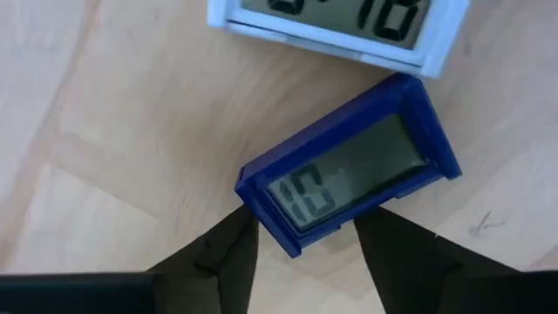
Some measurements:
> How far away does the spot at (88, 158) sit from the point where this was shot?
9.6 cm.
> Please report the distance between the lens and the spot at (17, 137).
9.2 cm.
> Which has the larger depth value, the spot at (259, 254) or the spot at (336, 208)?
The spot at (259, 254).
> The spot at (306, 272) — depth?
11.6 cm.
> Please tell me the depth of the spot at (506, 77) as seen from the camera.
8.9 cm.
